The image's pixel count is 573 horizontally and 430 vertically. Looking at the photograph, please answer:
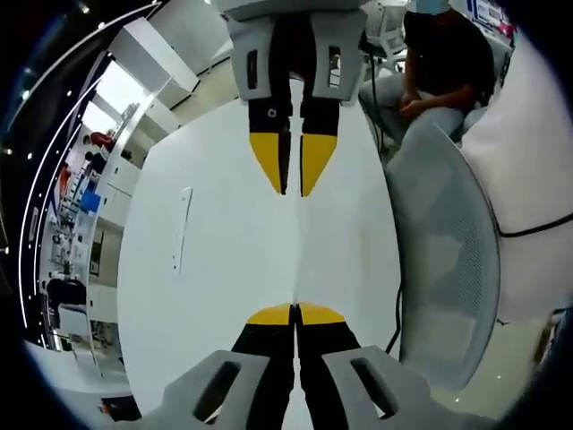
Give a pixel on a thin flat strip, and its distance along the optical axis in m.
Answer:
(180,228), 0.536 m

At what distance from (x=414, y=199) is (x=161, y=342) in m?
0.824

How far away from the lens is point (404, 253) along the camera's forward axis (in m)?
0.324

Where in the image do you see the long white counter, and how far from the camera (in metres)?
(215, 278), 0.430 metres

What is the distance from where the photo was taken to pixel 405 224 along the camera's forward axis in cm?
32.9

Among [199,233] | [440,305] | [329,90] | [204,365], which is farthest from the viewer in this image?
[199,233]

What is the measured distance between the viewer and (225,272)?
426 mm

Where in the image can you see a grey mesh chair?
[448,269]

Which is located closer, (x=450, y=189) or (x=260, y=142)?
(x=260, y=142)

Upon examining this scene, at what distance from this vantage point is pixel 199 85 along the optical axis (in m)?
2.994

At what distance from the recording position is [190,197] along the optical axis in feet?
1.861

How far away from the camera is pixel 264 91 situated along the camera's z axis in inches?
3.82

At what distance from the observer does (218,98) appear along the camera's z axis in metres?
2.280

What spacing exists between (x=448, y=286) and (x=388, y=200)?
21.1 cm

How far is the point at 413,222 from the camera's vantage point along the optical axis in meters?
0.308

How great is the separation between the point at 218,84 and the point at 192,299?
344.4 cm

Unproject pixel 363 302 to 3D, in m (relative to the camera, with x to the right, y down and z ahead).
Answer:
(0.131, 0.160, 0.308)

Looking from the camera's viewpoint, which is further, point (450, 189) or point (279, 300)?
point (279, 300)

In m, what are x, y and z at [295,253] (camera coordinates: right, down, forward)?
(0.008, 0.079, 0.385)

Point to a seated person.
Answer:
(443, 54)

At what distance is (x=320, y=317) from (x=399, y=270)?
291 millimetres
